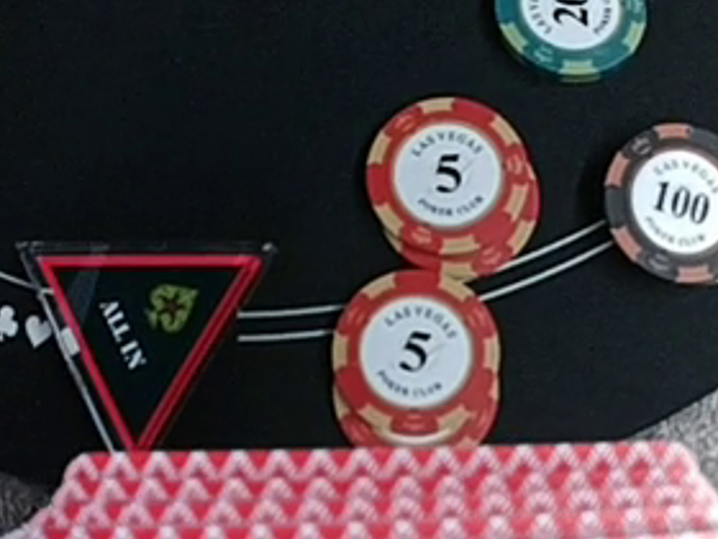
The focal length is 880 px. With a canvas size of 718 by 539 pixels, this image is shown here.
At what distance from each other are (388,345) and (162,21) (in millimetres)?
111

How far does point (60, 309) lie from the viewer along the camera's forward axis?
223mm

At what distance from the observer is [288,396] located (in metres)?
0.216

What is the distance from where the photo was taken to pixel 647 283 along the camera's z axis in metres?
0.211

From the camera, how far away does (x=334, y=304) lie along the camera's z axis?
219 millimetres

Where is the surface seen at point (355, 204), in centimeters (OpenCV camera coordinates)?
(-0.1, -1.6, 22.2)

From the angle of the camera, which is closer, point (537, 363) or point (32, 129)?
point (537, 363)

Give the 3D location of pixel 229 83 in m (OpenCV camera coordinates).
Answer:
(-0.035, -0.050, 0.231)

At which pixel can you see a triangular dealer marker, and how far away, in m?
(147,334), 0.218 m

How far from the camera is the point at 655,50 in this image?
221mm

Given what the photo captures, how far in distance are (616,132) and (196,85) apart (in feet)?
0.365

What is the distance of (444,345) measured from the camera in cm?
20.8

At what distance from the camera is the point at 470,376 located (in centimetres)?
20.6

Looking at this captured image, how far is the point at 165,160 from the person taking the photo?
0.230 meters

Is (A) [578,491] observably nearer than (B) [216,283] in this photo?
Yes

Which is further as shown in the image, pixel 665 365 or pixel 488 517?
pixel 665 365

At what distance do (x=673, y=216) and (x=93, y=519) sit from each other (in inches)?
6.66

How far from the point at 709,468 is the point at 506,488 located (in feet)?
0.504
